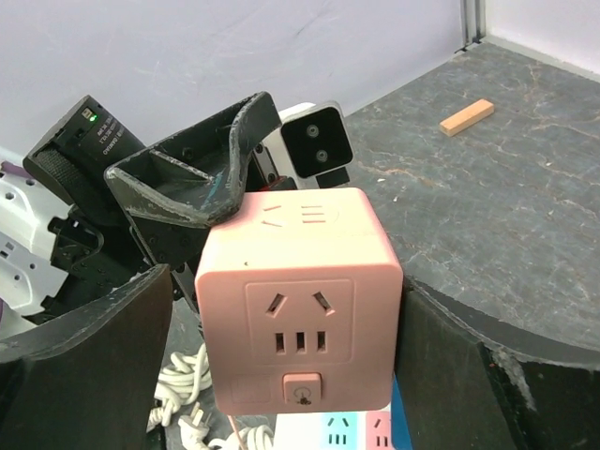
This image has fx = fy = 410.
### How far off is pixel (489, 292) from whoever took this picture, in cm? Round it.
43 centimetres

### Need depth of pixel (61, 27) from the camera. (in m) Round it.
0.56 metres

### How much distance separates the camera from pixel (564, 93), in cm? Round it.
58 centimetres

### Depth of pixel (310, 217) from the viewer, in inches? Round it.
5 inches

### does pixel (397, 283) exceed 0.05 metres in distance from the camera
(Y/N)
Y

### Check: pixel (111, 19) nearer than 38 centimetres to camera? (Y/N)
N

